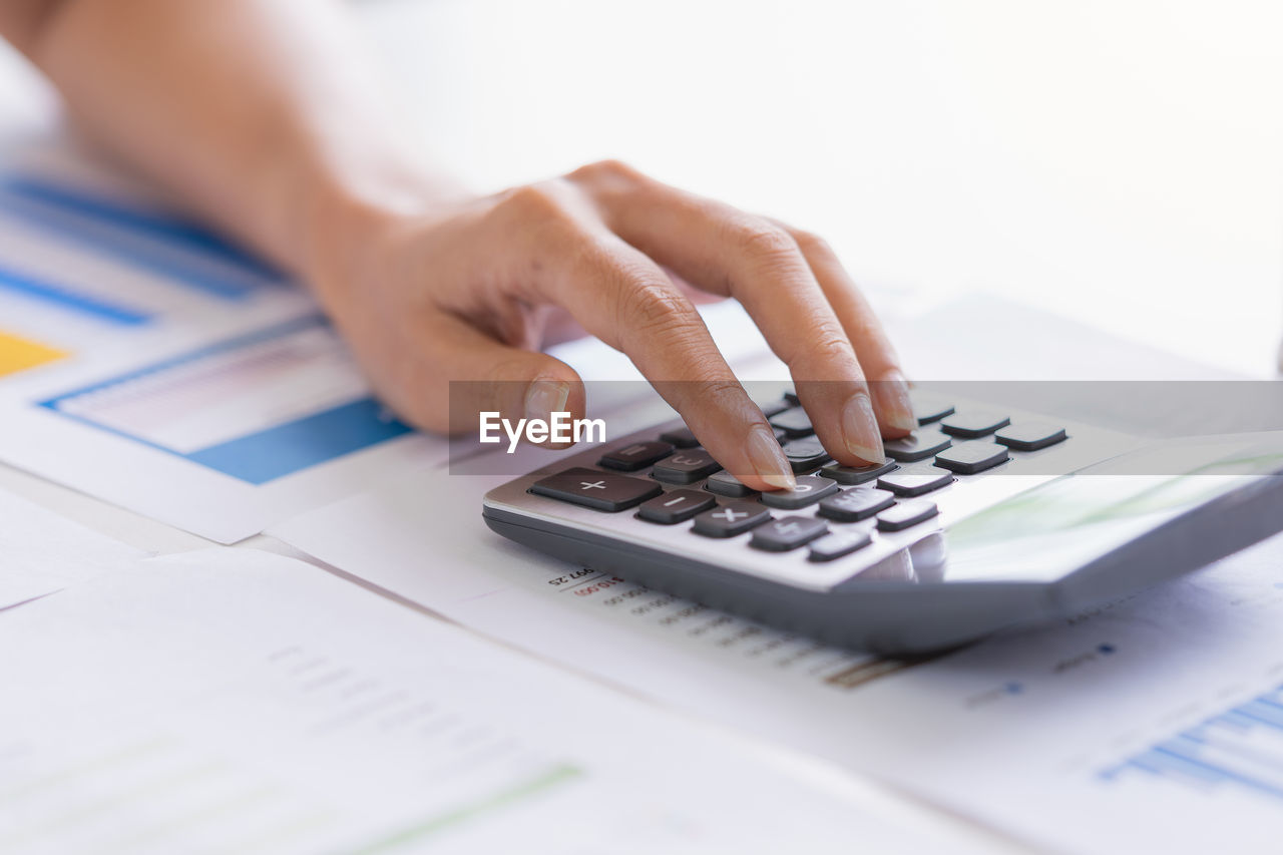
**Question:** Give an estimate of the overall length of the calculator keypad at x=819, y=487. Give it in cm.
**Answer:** Around 11.0 cm

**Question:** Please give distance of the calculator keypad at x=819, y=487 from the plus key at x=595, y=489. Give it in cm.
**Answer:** Around 4.6 cm

